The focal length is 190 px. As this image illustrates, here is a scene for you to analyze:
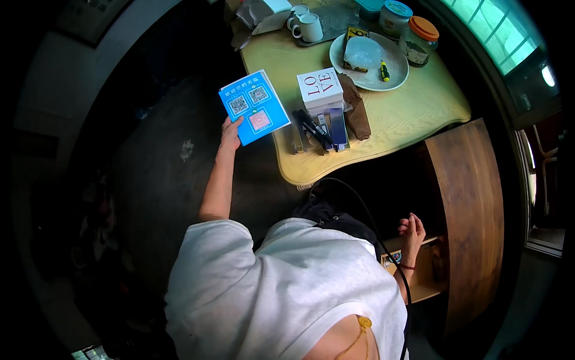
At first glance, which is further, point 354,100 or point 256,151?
point 256,151

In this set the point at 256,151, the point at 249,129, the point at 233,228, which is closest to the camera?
the point at 233,228

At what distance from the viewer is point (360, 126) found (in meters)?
0.532

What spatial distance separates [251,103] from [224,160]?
19.7 cm

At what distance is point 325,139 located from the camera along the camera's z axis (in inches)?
20.35

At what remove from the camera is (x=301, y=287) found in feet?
0.541

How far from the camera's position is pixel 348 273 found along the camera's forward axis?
208mm

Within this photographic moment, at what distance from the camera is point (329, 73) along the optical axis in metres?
0.454

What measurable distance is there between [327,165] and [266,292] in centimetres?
48.6

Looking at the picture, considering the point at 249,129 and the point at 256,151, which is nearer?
the point at 249,129

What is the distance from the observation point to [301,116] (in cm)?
54.4

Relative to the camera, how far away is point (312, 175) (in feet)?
1.955

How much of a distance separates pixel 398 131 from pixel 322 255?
0.520m

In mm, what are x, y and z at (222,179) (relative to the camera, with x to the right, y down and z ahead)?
(-160, 3, 423)

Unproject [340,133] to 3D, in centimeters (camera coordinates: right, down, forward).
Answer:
(15.1, -13.3, 51.9)

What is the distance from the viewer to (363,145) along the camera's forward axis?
1.834ft

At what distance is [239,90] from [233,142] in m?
0.176

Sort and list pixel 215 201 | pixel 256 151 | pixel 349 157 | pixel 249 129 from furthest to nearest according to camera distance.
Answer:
pixel 256 151, pixel 349 157, pixel 249 129, pixel 215 201

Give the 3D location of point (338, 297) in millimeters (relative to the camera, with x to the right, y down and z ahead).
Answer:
(60, 143, 183)

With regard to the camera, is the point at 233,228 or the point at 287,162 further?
the point at 287,162

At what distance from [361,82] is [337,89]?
19.6 centimetres

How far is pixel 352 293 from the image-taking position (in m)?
0.193

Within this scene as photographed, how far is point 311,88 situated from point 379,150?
0.291 metres
